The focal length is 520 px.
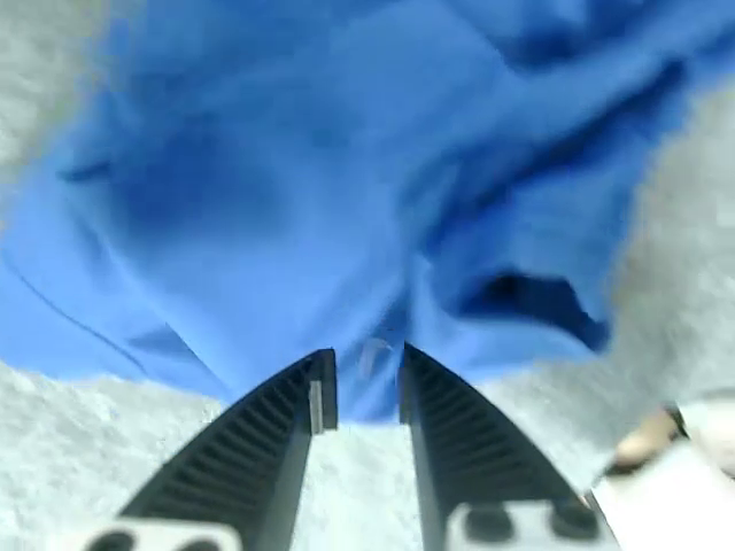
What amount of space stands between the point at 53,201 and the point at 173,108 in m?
0.041

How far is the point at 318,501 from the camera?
227mm

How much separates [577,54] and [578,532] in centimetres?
12.9

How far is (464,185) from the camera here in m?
0.165

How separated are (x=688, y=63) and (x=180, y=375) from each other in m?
0.183

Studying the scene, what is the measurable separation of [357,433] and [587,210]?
0.121 metres

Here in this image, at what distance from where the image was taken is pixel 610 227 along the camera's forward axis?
176 mm

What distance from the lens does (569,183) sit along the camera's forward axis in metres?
0.165

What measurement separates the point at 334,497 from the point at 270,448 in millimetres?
145

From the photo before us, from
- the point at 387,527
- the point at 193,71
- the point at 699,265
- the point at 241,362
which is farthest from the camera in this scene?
the point at 387,527

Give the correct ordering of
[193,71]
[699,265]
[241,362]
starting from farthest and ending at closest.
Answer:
[699,265], [241,362], [193,71]

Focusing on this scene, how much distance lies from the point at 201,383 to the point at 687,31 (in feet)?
0.590

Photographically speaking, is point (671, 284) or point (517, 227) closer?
point (517, 227)

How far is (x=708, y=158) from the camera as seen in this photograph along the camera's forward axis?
0.173 meters

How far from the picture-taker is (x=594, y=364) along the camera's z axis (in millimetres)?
207

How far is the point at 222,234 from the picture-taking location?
0.151 metres

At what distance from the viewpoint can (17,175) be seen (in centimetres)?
15.1

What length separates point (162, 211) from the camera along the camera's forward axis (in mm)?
146

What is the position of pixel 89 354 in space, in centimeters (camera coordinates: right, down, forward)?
(-8.5, 2.4, 16.0)

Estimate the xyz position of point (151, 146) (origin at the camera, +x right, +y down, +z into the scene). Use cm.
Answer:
(-6.0, -3.6, 14.5)

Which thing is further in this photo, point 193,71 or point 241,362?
point 241,362

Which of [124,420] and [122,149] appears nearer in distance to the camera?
[122,149]

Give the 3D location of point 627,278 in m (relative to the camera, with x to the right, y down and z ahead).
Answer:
(0.096, 0.001, 0.190)
